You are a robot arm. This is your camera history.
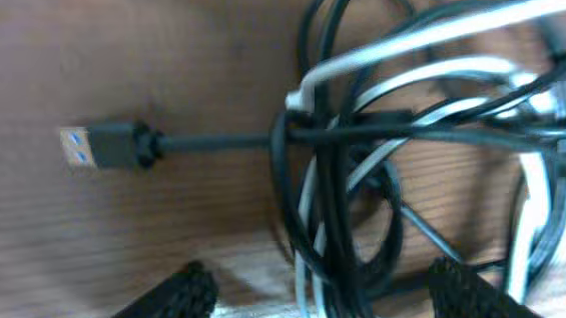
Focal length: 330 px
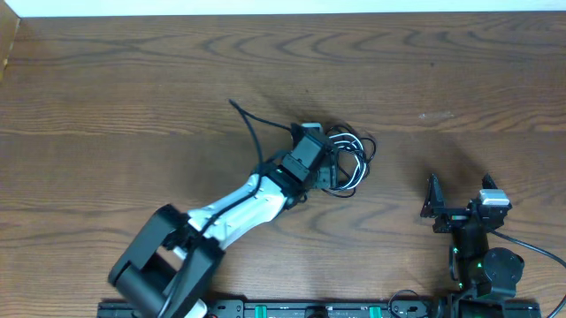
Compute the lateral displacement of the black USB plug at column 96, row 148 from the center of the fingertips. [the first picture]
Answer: 0.071 meters to the left
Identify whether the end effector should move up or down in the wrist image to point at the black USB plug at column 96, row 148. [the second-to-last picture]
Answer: Up
